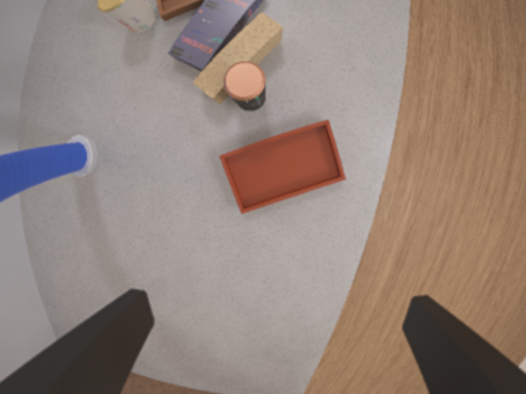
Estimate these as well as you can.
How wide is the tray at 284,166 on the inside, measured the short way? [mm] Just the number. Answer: 96
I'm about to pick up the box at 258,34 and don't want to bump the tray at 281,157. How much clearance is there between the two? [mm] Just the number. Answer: 87
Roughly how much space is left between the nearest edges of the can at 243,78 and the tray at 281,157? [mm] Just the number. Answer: 54
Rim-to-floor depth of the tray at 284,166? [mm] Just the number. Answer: 19
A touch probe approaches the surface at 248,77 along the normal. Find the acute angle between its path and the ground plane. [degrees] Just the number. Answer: 90
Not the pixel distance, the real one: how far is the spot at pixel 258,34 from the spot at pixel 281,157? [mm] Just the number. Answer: 214
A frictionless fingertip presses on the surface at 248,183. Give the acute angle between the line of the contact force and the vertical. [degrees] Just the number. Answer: 0
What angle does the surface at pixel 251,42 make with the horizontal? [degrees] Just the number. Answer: 1
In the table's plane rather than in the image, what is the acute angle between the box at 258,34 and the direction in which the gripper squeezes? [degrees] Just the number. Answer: 49
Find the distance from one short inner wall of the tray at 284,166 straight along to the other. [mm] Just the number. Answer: 181
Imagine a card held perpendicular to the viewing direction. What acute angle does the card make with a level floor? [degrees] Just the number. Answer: 13
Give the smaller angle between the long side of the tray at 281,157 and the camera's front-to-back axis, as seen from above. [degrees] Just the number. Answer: 66
